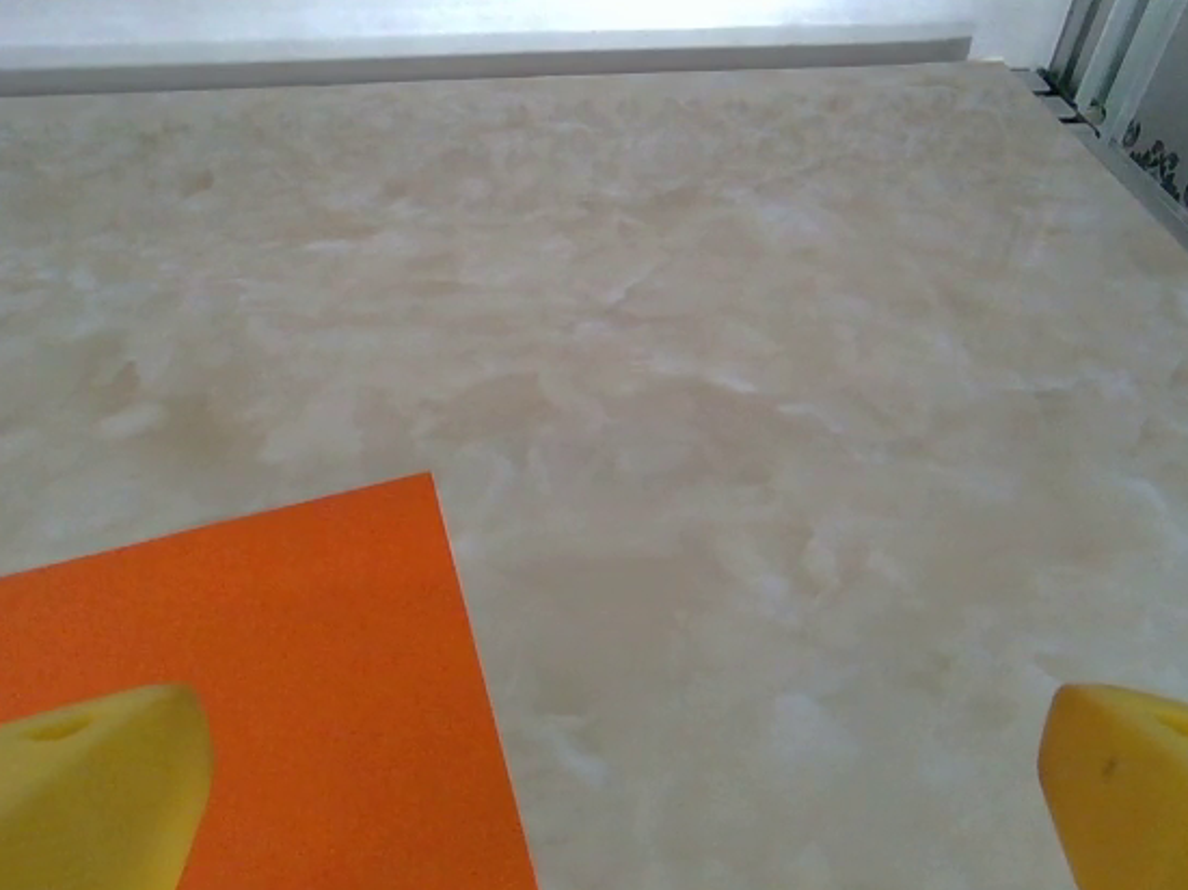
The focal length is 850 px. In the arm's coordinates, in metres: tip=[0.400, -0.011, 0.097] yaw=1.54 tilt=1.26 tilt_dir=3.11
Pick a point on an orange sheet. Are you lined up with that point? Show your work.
Orange sheet: pixel (314, 621)
Spot straight below the gripper: below the picture
Error right in the picture ≈ -0.074 m
Error up in the picture ≈ 0.067 m
Picture right, in the arm's axes = (cos(yaw), sin(yaw)) = (cos(1.54), sin(1.54)) = (0.031, 1.000)
Picture up, in the arm's axes = (-sin(yaw), cos(yaw)) = (-1.000, 0.031)
Move = error right * picture right + error up * picture up = -0.074 * (0.031, 1.000) + 0.067 * (-1.000, 0.031) = (-0.069, -0.072) m
Goal = tip + move = (0.400, -0.011) + (-0.069, -0.072) = (0.331, -0.083) m
Length of the move = sqrt((-0.069)^2 + (-0.072)^2) = 0.100 m
Lined up (within 0.02 m)? 0.100 >= 0.02, so no
